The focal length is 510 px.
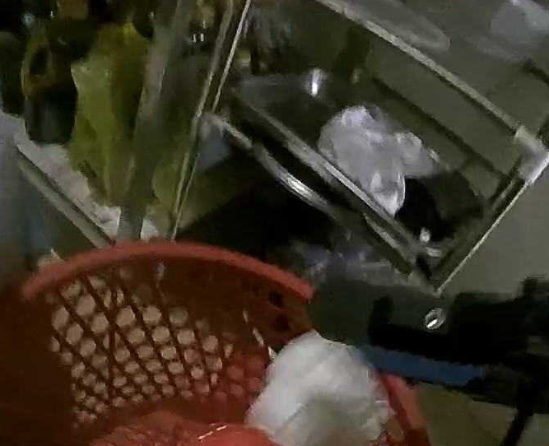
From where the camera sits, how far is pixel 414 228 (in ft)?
1.643

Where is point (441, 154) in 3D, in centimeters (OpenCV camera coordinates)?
(29.0, -12.7, 84.2)

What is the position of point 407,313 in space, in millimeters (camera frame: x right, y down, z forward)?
(38, 24, 139)

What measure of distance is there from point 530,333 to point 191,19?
47.9cm

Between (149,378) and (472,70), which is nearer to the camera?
(149,378)

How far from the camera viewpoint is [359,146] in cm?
55.1

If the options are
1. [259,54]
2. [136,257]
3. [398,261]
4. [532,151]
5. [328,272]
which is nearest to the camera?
[136,257]

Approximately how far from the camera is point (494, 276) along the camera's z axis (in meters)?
0.876

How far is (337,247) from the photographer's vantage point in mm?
707

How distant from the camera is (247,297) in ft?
0.914

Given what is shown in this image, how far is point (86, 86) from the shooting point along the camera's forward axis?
0.629 meters

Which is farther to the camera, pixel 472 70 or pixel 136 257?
pixel 472 70

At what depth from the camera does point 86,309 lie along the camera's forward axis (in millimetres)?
255

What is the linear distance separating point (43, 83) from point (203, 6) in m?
0.391

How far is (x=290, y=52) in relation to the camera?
35.93 inches

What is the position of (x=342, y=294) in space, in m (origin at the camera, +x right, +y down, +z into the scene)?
(0.021, 0.021, 0.153)

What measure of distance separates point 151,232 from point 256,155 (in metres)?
0.257

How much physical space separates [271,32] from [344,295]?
81.9 centimetres

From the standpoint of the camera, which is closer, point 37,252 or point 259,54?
point 37,252

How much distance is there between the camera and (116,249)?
9.79 inches

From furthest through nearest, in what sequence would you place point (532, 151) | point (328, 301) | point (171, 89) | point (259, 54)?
point (259, 54), point (171, 89), point (532, 151), point (328, 301)

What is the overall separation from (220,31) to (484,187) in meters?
0.519

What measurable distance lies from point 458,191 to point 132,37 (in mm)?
457
